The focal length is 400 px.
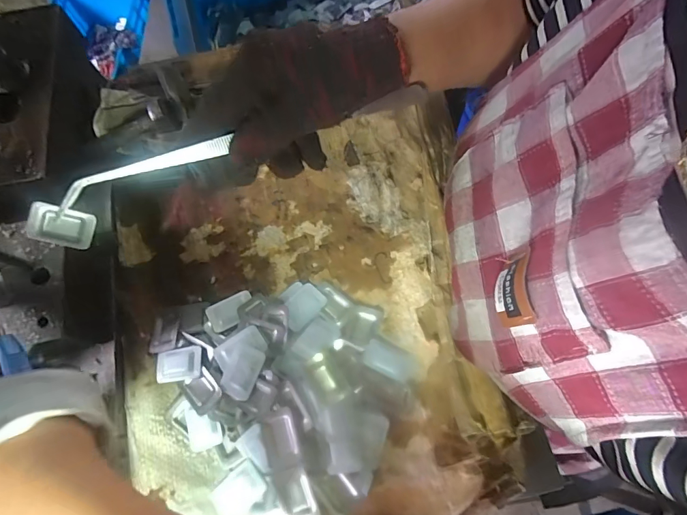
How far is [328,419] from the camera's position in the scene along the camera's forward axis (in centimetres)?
30.3

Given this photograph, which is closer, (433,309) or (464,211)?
(464,211)

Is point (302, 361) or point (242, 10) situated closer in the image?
point (302, 361)

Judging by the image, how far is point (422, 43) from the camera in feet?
1.010

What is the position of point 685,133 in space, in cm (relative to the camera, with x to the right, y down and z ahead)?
(15.4, -5.6, 18.1)

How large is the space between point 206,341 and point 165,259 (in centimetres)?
9.0

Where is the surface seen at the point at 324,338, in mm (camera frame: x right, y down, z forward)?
(-16, 68, 335)

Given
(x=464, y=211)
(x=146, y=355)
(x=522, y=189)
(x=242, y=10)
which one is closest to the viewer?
(x=522, y=189)

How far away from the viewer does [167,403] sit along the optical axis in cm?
32.6

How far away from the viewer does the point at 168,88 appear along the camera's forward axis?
0.382 metres

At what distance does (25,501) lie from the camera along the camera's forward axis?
14.7 centimetres

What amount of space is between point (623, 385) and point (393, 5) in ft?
2.350

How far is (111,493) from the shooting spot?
0.158m

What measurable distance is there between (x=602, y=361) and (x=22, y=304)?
0.378 m

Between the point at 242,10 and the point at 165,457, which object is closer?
the point at 165,457

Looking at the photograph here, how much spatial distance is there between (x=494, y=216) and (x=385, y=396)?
162 millimetres

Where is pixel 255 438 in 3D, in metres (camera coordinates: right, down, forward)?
(-0.068, 0.139, 0.309)

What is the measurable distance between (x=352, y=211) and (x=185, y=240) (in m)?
0.159

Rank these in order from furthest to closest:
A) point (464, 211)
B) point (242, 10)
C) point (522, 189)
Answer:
1. point (242, 10)
2. point (464, 211)
3. point (522, 189)

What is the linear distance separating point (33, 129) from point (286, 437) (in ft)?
1.103

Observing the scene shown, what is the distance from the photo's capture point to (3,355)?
0.800 feet

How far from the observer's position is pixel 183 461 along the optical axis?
314 millimetres

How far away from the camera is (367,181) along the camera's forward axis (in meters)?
0.403
